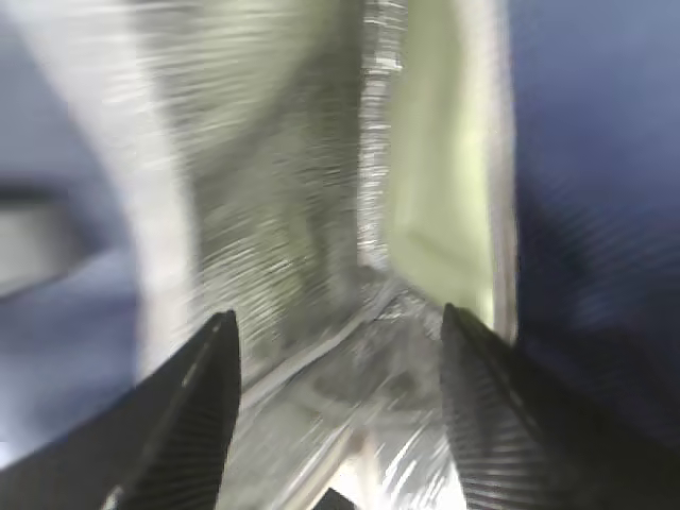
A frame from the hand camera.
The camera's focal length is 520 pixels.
Query: the camera and pixel column 491, row 432 more than 14 centimeters apart?
A) No
B) Yes
Result: A)
Query: Compare the depth of pixel column 145, row 423 and pixel column 471, row 339; which is closer to the camera?
A) pixel column 471, row 339
B) pixel column 145, row 423
Result: B)
Query: Of the two, pixel column 512, row 376 and pixel column 146, row 474, which is closest to the camera?
A) pixel column 146, row 474
B) pixel column 512, row 376
Result: A)
Query: Please estimate how far pixel column 524, row 465 lies from pixel column 145, row 423.
A) 3 centimeters
B) 5 centimeters
C) 4 centimeters
Result: B)
Query: Pixel column 524, row 465 is how far from the camera?
A) 7 centimeters
B) 15 centimeters
Result: A)
Query: In three-dimensional space, how far apart are pixel column 512, row 376 and pixel column 146, row 474?
A) 10 centimeters
B) 6 centimeters
Result: B)
Query: Distance of pixel column 551, row 476 from the lens?
A) 6 centimeters
B) 27 centimeters
C) 13 centimeters
Result: A)
